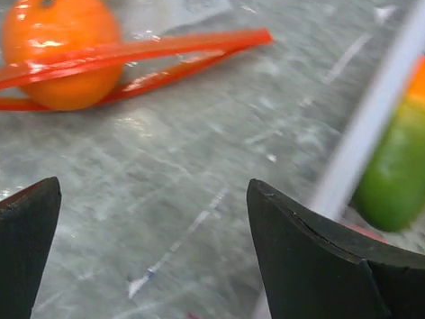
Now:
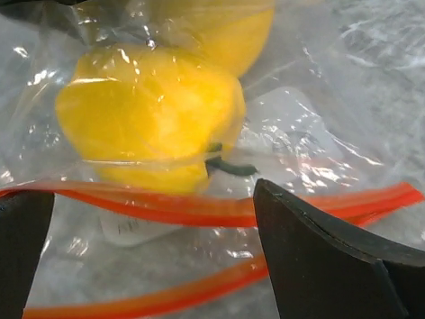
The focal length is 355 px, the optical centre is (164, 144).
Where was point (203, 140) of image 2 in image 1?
moved
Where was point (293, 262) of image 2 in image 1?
on the gripper
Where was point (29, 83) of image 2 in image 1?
out of view
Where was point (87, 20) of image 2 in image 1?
out of view
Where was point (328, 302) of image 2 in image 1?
on the gripper
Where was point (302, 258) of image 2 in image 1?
on the gripper
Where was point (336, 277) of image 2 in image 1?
on the gripper
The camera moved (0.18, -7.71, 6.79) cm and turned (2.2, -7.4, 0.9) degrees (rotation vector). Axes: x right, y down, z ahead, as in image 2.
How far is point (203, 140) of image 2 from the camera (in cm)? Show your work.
Same point in image 1: it moved, so can't triangulate
Depth by eye ~ 15.3 cm
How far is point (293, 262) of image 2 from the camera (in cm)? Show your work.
Same point in image 1: it moves with the camera, so can't triangulate
Depth by eye ~ 10.4 cm
